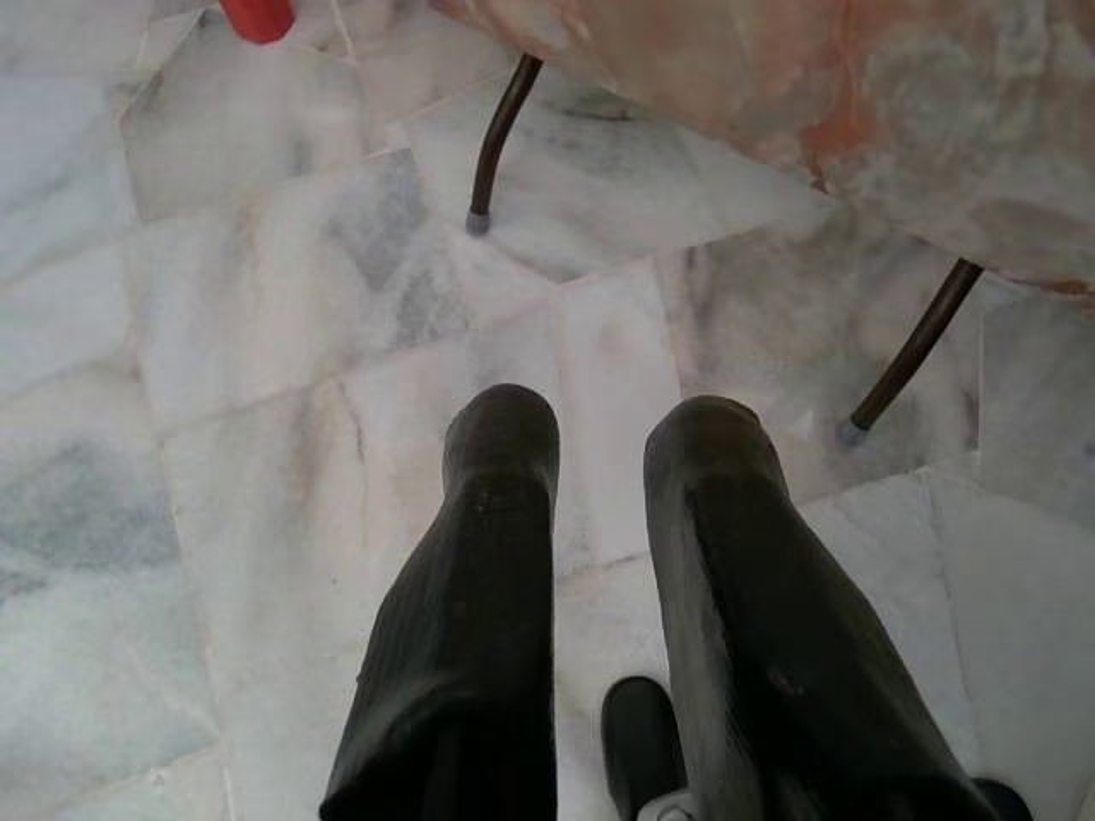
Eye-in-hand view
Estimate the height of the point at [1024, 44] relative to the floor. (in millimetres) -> 384
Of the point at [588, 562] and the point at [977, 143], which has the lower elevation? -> point at [588, 562]
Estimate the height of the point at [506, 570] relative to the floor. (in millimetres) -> 609
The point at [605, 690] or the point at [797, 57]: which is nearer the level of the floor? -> point at [605, 690]
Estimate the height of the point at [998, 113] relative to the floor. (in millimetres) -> 344
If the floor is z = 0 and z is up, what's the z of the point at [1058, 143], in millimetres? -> 341
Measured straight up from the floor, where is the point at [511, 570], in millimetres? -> 609
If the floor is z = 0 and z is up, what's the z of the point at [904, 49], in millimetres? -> 358
